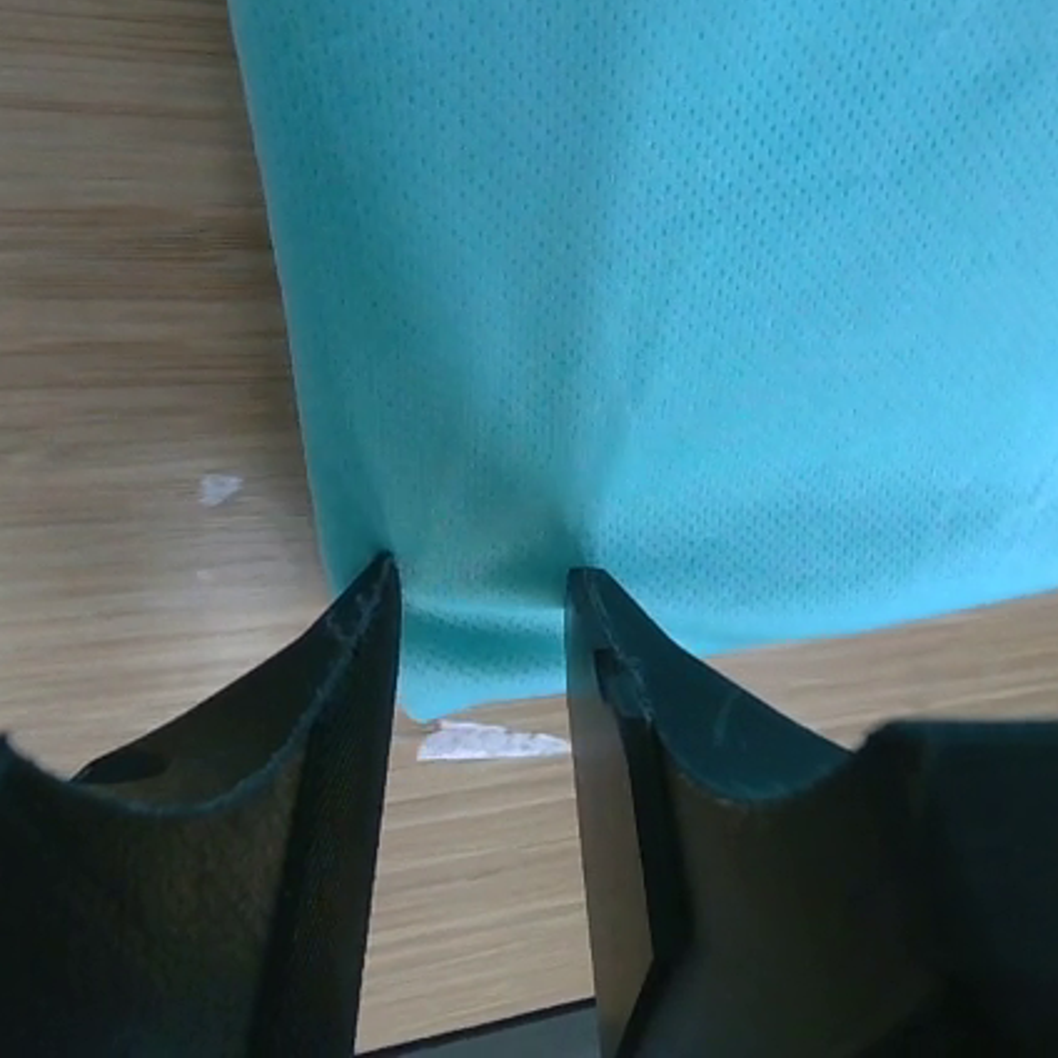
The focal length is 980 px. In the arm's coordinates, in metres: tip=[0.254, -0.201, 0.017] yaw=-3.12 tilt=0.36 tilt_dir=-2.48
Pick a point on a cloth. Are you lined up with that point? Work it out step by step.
Cloth: pixel (792, 245)
Spot straight below the gripper: (481, 572)
Gap right in the picture ≈ 0.043 m
Gap up in the picture ≈ 0.049 m
Picture right, in the arm's axes = (cos(yaw), sin(yaw)) = (cos(-3.12), sin(-3.12)) = (-1.000, -0.022)
Picture up, in the arm's axes = (-sin(yaw), cos(yaw)) = (0.022, -1.000)
Move = gap right * picture right + gap up * picture up = 0.043 * (-1.000, -0.022) + 0.049 * (0.022, -1.000) = (-0.042, -0.050) m
Goal = tip + move = (0.254, -0.201) + (-0.042, -0.050) = (0.212, -0.251) m
Distance to move = sqrt((-0.042)^2 + (-0.050)^2) = 0.065 m
Lined up (within 0.02 m)? 0.065 >= 0.02, so no
